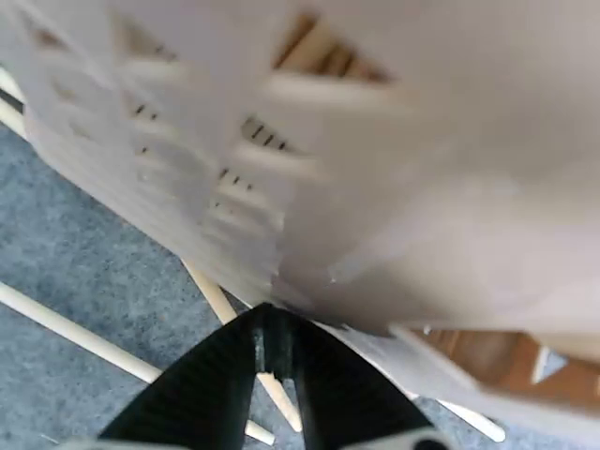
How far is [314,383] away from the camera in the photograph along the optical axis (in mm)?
92

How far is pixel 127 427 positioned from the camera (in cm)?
7.7

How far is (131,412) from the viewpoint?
0.262ft

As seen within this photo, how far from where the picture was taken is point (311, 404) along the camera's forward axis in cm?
8.7

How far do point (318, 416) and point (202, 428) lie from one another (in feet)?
0.073

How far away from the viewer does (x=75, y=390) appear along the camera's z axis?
15.2cm

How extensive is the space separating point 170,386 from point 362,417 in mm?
40

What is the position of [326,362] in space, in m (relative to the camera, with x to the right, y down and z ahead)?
(0.004, 0.032, 0.099)

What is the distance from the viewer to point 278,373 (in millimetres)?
110

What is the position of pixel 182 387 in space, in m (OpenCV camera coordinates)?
(-0.027, 0.034, 0.088)

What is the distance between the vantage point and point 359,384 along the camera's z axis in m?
0.091

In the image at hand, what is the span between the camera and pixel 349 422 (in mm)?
81

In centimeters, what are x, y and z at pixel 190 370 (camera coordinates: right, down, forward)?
(-2.6, 3.2, 9.3)

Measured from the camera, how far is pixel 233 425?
0.087 meters
